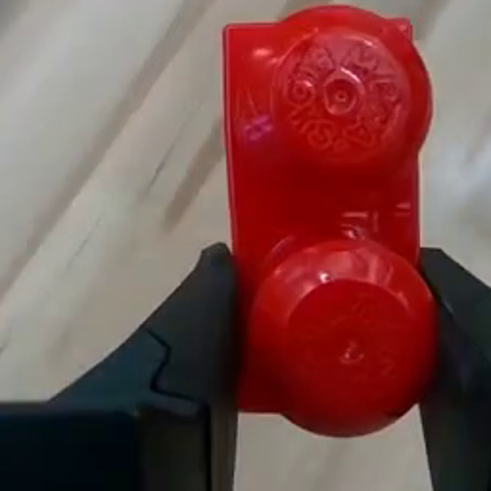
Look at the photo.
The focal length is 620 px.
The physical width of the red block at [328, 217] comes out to 0.03 m.
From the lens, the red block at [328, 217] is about 0.09 m away.
